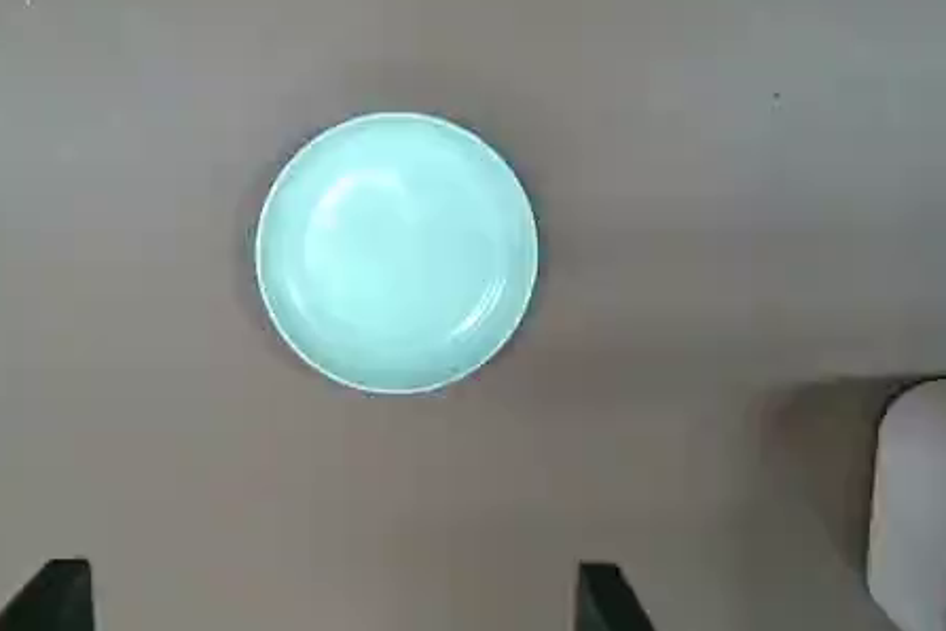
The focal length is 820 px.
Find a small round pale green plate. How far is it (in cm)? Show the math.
Pixel: (394, 231)
Endpoints: (257, 253), (536, 253)
Span in the image = 536 - 257 = 279 px
Real span: about 19.9 cm
Depth = focal length * real span / span in the image = 820 * 19.9 / 279 = 58.5 cm
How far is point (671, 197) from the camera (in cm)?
59.7
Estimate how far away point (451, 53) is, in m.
0.581
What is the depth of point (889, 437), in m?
0.602
